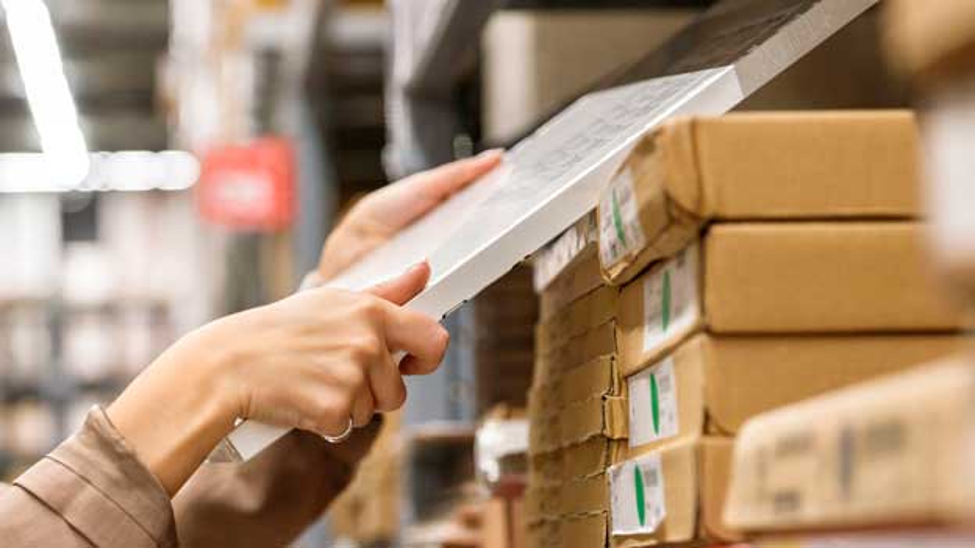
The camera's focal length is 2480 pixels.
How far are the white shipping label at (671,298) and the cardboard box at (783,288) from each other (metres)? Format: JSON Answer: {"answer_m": 0.12}
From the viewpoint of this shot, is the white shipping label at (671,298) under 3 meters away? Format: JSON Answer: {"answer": true}
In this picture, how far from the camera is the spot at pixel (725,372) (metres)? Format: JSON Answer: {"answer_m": 1.63}
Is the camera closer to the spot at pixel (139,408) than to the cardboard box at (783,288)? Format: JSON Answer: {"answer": false}
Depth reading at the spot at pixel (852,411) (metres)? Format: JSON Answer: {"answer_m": 1.29}
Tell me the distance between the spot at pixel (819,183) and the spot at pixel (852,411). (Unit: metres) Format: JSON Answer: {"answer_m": 0.38}
